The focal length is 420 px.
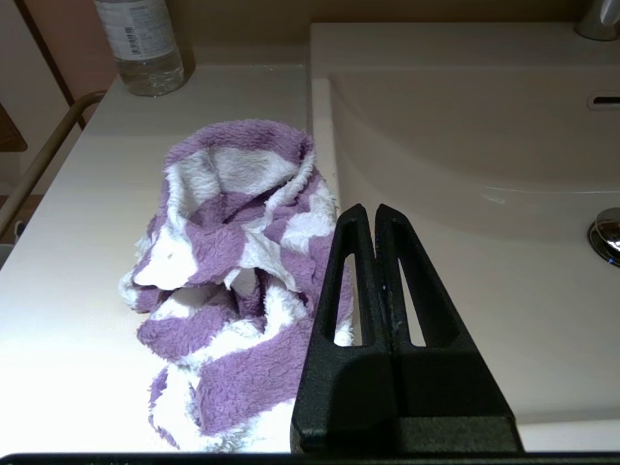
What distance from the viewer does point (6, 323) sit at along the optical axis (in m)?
0.277

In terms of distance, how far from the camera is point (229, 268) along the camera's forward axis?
174mm

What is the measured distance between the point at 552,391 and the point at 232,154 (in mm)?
254

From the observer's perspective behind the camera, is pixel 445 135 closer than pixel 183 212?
No

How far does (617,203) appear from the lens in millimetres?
398

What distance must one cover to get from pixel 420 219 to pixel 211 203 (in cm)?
22.7

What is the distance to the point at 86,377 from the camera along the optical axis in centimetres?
25.0

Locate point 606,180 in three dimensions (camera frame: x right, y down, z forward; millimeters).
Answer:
(307, -54, 416)

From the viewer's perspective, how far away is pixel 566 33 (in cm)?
46.2

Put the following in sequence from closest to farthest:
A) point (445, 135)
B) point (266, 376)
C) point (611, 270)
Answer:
point (266, 376), point (611, 270), point (445, 135)

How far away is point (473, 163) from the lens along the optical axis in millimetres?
437

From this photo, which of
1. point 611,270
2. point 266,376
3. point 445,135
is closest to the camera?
point 266,376

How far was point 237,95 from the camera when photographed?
498 mm

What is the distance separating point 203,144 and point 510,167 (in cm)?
33.7

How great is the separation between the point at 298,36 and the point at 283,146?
1.152 feet

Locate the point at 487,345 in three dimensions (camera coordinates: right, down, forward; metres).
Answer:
(0.128, 0.081, 0.293)

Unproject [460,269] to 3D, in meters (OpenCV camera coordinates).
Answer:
(0.127, 0.031, 0.348)

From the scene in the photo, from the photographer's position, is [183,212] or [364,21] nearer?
[183,212]

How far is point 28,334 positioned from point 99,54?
453mm

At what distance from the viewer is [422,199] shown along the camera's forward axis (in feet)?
1.354

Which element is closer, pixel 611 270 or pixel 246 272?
pixel 246 272

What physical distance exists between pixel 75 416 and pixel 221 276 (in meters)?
0.136

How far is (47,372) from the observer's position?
252 mm
